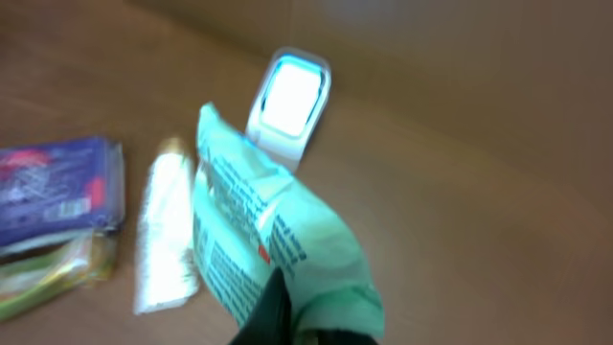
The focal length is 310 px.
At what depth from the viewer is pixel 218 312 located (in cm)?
38.4

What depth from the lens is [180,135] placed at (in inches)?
19.00

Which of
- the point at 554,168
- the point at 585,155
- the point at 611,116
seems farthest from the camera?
the point at 554,168

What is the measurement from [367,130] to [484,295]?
286 mm

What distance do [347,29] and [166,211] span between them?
0.349m

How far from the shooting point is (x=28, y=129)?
47.1 centimetres

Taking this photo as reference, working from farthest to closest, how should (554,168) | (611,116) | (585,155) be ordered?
(554,168), (585,155), (611,116)

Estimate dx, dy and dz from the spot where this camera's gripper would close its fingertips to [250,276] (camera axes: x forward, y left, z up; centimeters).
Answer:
(1.7, 1.9, -0.3)

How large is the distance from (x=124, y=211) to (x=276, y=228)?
0.411 metres

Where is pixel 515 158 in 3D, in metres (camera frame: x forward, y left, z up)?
(0.487, -0.335, 0.020)

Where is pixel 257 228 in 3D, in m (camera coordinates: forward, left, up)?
(0.103, 0.015, -0.019)

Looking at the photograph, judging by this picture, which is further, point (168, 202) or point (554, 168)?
point (554, 168)

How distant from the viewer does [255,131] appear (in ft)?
1.457

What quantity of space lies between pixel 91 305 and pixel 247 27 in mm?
467

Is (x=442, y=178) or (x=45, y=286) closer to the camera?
(x=45, y=286)

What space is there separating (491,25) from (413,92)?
5.62 inches

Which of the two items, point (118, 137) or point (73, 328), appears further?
point (118, 137)

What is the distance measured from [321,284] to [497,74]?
1.378 feet

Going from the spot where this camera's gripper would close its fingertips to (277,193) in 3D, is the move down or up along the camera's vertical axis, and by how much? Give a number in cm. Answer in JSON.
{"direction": "up", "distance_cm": 2.7}

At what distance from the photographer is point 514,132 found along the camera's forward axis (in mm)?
448

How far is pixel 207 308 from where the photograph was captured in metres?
0.386

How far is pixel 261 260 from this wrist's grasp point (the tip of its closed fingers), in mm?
20

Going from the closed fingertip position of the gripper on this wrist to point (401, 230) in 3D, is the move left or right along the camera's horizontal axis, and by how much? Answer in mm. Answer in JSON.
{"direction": "right", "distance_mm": 140}

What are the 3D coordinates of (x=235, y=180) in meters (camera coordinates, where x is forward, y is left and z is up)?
(0.117, 0.026, -0.004)

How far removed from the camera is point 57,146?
403 mm

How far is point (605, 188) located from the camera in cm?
45.9

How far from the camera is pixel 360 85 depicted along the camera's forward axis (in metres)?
0.513
